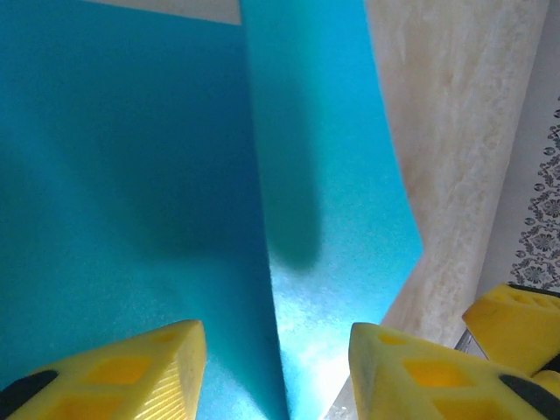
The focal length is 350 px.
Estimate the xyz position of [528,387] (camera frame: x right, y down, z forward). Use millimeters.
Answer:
(45, 31, 60)

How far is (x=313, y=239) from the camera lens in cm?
14.6

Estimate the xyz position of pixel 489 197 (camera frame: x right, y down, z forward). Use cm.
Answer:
(29.8, -2.2, 47.2)

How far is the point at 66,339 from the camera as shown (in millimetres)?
77

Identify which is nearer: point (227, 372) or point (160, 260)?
point (160, 260)

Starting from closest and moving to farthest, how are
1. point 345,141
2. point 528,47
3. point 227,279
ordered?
point 227,279 → point 345,141 → point 528,47

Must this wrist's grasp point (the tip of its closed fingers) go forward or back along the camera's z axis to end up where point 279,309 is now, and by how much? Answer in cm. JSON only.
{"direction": "forward", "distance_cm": 4.5}

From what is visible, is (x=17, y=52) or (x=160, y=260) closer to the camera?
(x=17, y=52)

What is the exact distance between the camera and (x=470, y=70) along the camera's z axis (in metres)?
0.266

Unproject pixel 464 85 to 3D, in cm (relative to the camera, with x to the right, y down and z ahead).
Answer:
(14.6, -9.8, 26.2)

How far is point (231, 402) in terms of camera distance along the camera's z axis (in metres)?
0.129

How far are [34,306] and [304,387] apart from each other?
0.139 m

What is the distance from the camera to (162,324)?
96mm

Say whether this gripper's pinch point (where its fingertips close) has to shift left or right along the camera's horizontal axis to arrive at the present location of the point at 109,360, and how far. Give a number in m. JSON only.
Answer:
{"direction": "left", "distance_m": 0.035}

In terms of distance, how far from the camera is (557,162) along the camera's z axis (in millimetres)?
549

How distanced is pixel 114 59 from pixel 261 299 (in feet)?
0.296

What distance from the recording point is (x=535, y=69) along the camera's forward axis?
552 mm

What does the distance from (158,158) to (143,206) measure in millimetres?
12

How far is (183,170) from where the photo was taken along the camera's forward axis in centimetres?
9.0

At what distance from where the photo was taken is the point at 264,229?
12.0 centimetres

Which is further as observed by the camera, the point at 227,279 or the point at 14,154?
the point at 227,279

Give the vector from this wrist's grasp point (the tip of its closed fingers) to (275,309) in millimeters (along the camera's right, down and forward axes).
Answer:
(0, 4, 42)

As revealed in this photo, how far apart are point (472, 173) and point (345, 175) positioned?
0.885 feet

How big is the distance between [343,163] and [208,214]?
74mm

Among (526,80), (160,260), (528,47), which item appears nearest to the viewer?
(160,260)

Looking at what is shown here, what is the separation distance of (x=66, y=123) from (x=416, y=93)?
0.599 ft

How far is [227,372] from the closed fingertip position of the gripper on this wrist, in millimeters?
41
